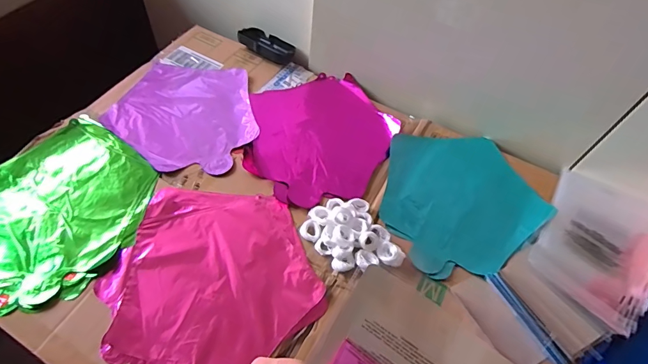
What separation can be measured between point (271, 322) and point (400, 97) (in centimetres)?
44.7

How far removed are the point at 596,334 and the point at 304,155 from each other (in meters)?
0.43

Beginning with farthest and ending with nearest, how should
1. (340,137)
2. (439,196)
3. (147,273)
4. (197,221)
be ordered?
1. (340,137)
2. (439,196)
3. (197,221)
4. (147,273)

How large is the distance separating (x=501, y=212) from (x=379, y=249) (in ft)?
0.64

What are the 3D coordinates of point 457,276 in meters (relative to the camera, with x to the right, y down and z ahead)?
(0.170, 0.121, 0.509)

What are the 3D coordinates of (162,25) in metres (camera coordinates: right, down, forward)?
(-0.414, -0.397, 0.985)

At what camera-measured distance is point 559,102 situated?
2.075 ft

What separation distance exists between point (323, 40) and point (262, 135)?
20.2 cm

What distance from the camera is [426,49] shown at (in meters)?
0.67

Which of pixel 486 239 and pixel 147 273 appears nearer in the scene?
pixel 147 273

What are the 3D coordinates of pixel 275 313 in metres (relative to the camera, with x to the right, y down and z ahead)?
(-0.058, 0.155, 0.449)

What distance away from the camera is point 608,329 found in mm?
467

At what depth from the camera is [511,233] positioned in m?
0.55

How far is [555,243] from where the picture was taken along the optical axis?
539 mm

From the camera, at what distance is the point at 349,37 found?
66.4cm

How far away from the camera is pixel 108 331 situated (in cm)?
41.5

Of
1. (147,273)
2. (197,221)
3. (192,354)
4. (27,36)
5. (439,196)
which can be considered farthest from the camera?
(27,36)

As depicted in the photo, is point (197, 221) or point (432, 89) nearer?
point (197, 221)

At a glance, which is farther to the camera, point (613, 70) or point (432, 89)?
point (432, 89)

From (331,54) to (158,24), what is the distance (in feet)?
1.80

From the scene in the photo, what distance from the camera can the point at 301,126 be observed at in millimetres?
645

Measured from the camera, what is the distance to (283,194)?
0.55 metres

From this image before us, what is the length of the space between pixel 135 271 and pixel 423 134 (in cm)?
47.9
